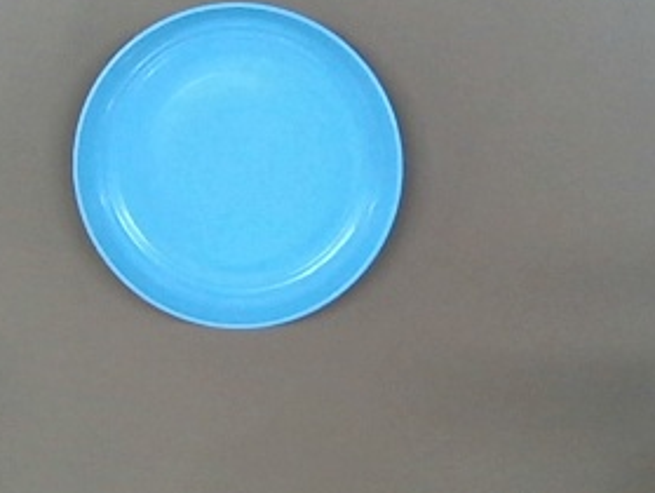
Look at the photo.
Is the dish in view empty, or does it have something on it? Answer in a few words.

It is empty.

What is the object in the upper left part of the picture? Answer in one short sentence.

It is a round blue plate.

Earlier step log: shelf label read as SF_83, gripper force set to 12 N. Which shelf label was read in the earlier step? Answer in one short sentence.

The shelf label read was SF_83.

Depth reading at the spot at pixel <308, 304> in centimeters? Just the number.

57.1

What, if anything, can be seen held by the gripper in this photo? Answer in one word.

Nothing

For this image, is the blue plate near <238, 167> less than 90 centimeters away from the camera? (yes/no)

Yes

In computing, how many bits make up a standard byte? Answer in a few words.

Eight bits

